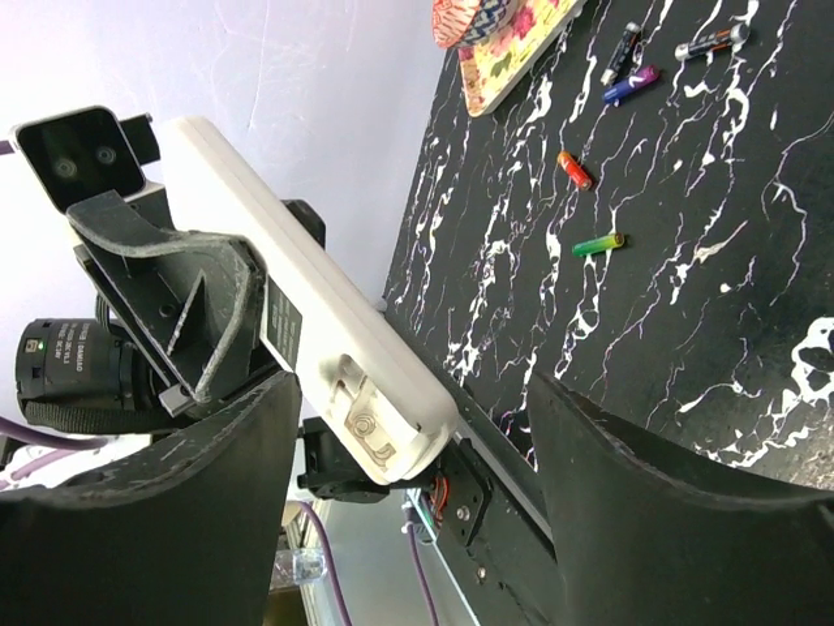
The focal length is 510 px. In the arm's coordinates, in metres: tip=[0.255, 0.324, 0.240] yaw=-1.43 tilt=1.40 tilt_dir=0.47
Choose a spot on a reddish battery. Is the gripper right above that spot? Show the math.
Reddish battery: at (566, 162)
Where the gripper would land: (416, 385)
Error right in the picture ≈ -0.129 m (measured in the arm's xy plane; from this camera angle, the point appears right of the landing spot)
Error up in the picture ≈ 0.225 m
Picture right, in the arm's axes = (cos(yaw), sin(yaw)) = (cos(-1.43), sin(-1.43)) = (0.140, -0.990)
Picture up, in the arm's axes = (-sin(yaw), cos(yaw)) = (0.990, 0.140)
Move = error right × picture right + error up × picture up = -0.129 × (0.140, -0.990) + 0.225 × (0.990, 0.140) = (0.205, 0.159) m
Target = tip + move = (0.255, 0.324) + (0.205, 0.159) = (0.460, 0.483) m
Length of the move = √(0.205² + 0.159²) = 0.259 m
Lined up (within 0.02 m)? 0.259 ≥ 0.02, so no
